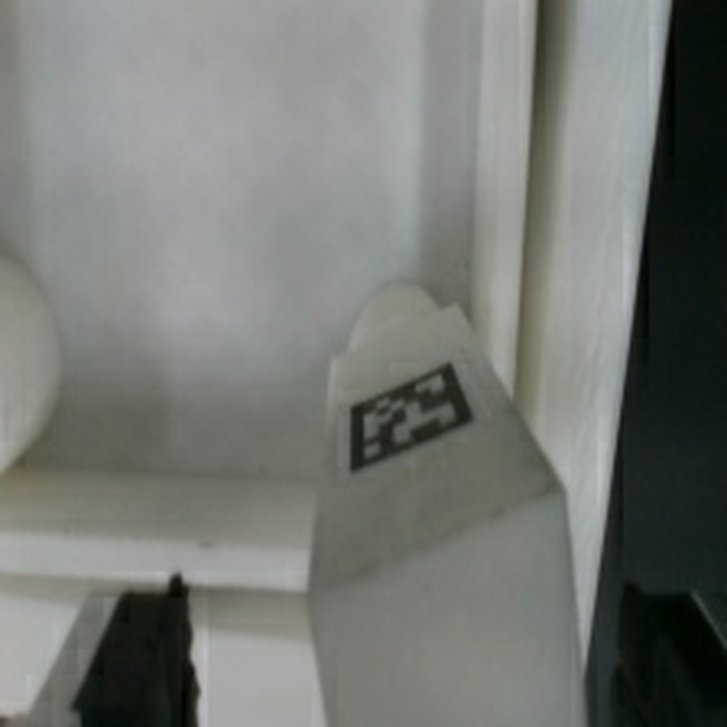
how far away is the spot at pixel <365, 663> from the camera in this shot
0.064 m
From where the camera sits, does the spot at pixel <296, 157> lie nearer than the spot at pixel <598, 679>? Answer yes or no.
yes
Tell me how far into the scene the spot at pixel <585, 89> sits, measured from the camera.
0.119 m
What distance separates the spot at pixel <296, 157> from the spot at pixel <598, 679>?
0.135 m
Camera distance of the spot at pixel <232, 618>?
0.137 m
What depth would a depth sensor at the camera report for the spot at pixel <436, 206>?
0.145 m
